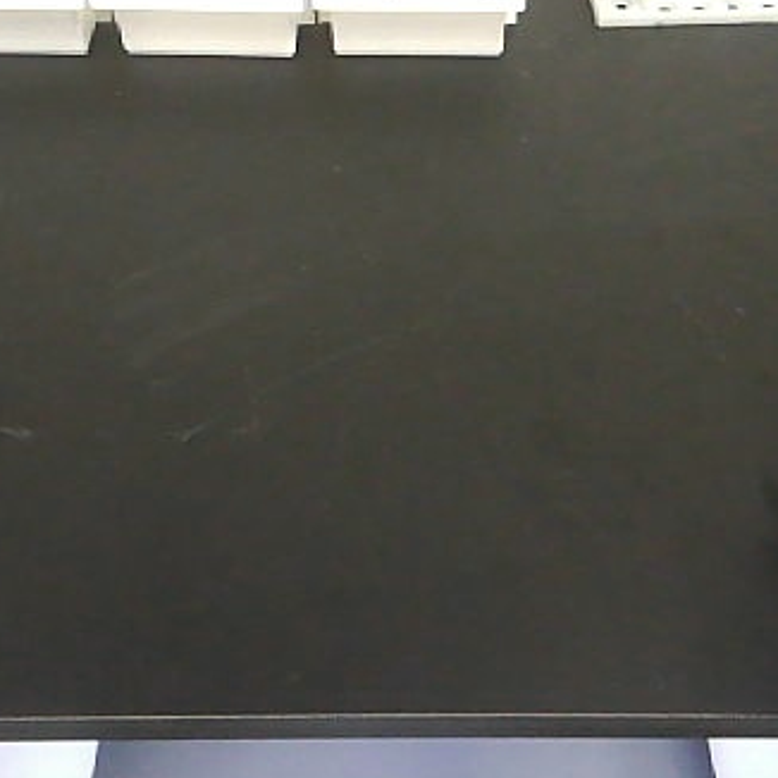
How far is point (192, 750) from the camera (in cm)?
134.8
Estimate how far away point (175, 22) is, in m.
0.872
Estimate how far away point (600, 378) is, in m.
0.693
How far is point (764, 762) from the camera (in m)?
1.129
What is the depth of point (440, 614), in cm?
59.1
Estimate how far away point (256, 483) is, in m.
0.643
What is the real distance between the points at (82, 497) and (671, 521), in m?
0.316
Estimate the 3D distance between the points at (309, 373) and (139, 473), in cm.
11.7
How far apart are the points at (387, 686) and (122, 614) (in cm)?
14.0
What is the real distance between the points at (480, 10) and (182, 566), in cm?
47.9
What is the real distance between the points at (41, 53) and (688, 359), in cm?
55.0
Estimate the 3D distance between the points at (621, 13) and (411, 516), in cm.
51.3
